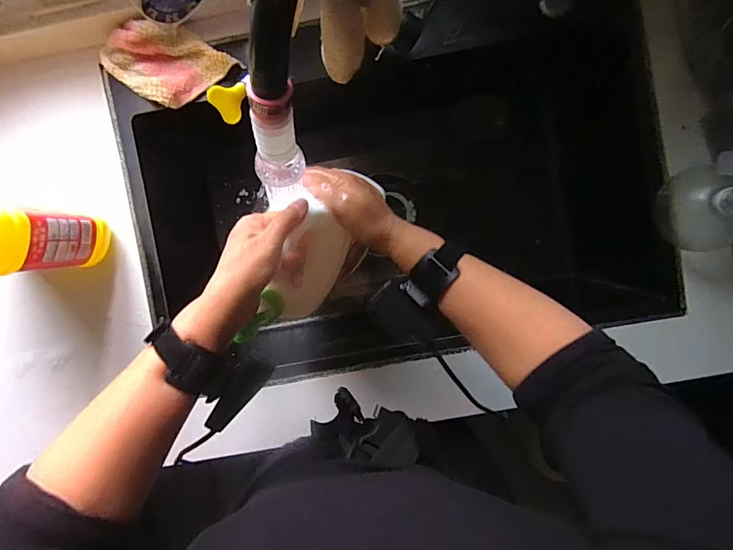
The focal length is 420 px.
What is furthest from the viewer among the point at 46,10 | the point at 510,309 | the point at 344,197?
the point at 46,10

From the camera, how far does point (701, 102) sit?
0.510m

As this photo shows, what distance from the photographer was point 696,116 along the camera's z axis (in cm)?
52.1

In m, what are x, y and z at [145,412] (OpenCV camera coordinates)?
(-0.168, 0.102, 0.313)

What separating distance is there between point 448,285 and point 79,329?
497 millimetres

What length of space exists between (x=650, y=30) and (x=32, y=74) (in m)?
0.826

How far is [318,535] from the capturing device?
26.4cm

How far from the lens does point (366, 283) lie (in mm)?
758

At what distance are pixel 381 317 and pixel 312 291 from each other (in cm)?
26.4

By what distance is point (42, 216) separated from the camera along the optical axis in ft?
1.297

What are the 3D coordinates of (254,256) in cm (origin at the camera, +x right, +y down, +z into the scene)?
(-9.6, -1.7, 34.8)

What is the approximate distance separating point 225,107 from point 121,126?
1.178ft

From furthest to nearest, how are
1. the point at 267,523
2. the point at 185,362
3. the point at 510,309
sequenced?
the point at 510,309 > the point at 185,362 > the point at 267,523

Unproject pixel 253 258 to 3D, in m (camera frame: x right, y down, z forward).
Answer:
(-0.097, -0.015, 0.348)

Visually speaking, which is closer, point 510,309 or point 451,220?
point 510,309

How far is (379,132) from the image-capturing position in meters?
0.703

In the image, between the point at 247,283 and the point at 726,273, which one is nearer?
the point at 247,283

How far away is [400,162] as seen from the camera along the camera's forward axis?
0.728m

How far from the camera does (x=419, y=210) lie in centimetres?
76.1

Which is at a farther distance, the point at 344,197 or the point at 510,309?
the point at 344,197

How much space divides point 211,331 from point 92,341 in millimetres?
330

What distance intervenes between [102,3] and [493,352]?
55.4cm

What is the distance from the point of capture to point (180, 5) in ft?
1.269
